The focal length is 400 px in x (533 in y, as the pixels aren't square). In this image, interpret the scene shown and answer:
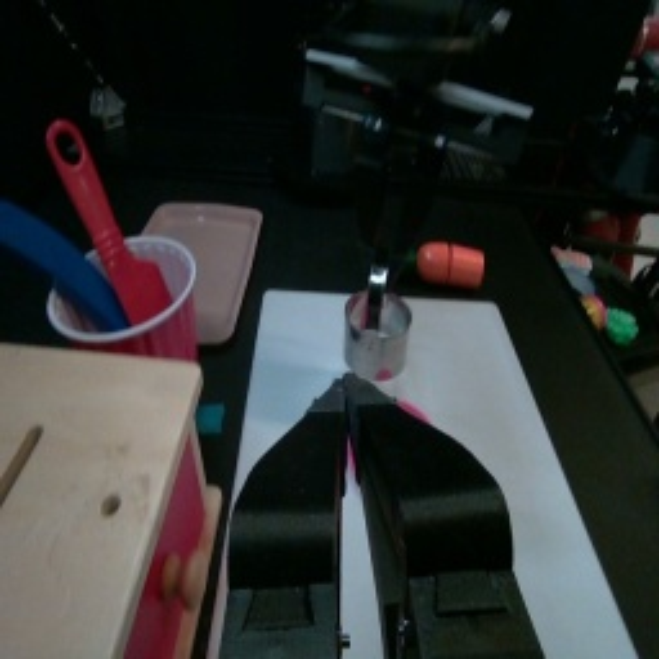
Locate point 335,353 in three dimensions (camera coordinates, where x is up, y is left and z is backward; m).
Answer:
(-0.017, -0.006, -0.402)

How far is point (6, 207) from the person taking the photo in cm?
24.8

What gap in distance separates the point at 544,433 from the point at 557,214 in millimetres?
373

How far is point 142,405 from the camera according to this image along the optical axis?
0.217 m

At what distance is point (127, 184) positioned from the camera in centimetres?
60.5

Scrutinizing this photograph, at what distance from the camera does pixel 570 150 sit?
708 millimetres

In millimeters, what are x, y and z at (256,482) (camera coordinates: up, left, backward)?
(-23, 15, -81)

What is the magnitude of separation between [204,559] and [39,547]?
0.080 meters

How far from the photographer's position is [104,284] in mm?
301

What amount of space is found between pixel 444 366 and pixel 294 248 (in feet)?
0.729

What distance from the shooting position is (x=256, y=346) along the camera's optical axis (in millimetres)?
405

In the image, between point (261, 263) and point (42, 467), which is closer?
point (42, 467)

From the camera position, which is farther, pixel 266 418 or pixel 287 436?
pixel 266 418

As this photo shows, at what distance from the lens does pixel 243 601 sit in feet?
0.229

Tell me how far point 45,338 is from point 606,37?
859mm

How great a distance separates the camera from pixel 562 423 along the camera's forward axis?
0.361m
